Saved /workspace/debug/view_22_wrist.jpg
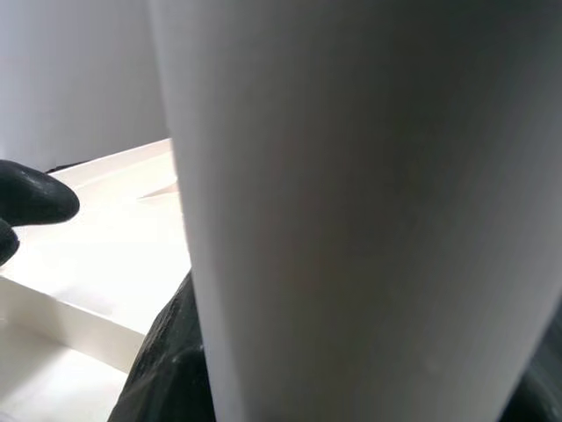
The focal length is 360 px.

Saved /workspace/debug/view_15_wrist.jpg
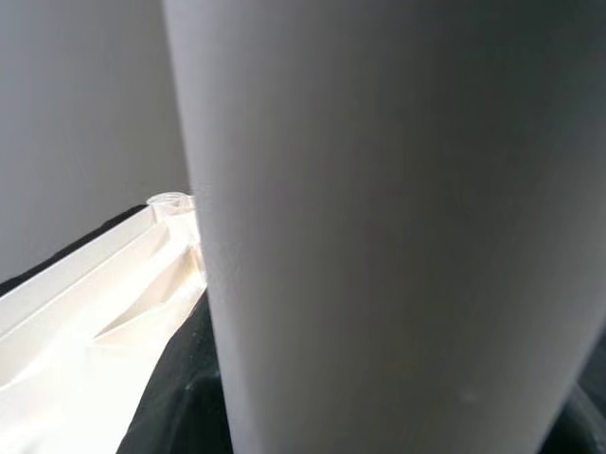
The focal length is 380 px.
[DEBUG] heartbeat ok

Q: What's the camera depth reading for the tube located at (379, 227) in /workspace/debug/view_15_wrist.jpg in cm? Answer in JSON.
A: {"estimate_cm": 5.0}
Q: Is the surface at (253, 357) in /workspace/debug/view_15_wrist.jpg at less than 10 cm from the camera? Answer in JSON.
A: {"estimate": true}
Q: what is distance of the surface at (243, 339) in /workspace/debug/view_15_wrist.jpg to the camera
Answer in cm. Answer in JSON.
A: {"estimate_cm": 6.3}
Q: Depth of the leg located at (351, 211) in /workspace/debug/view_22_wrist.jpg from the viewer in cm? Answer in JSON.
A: {"estimate_cm": 5.1}
